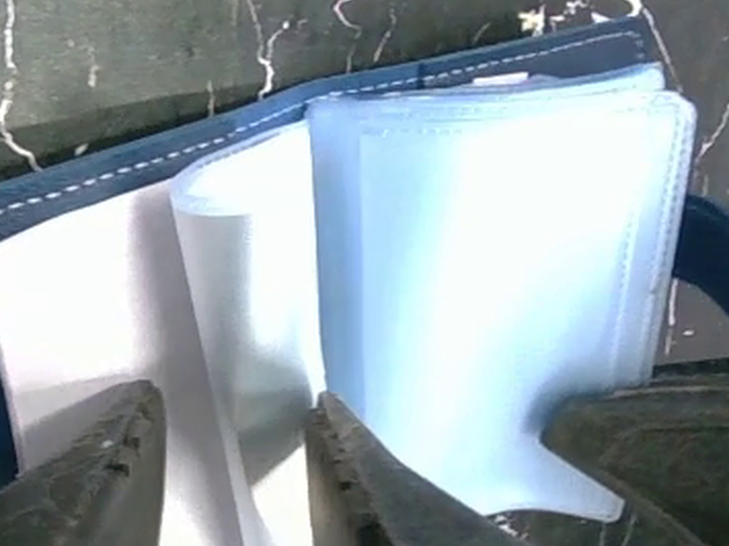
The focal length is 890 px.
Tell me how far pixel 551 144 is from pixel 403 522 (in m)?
0.089

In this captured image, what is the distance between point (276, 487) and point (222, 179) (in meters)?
0.054

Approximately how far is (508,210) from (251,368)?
5.4 centimetres

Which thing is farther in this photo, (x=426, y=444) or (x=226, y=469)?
(x=426, y=444)

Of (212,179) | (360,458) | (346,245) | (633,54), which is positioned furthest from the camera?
(633,54)

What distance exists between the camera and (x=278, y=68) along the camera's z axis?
15.7cm

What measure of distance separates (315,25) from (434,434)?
0.080 metres

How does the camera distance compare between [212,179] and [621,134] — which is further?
[621,134]

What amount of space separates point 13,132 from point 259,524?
3.09 inches

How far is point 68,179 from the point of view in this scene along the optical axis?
13.1cm

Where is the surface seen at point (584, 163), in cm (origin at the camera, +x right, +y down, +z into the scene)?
(3.8, -1.9, 16.4)

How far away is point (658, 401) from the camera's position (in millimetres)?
175

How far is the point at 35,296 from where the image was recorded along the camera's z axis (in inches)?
4.95

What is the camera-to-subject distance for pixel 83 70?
133 mm

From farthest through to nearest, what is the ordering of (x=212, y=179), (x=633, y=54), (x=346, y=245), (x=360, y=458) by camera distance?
(x=633, y=54) > (x=346, y=245) > (x=212, y=179) > (x=360, y=458)

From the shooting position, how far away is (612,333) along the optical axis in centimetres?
18.1

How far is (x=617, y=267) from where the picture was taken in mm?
176

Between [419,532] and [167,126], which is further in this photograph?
[167,126]

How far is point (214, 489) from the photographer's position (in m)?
0.158

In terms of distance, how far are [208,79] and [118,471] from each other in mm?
73

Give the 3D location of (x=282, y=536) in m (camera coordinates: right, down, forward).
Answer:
(-0.015, 0.047, 0.156)

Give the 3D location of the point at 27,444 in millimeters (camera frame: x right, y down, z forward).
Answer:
(-51, 26, 129)

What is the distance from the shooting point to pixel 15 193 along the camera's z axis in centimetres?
12.6
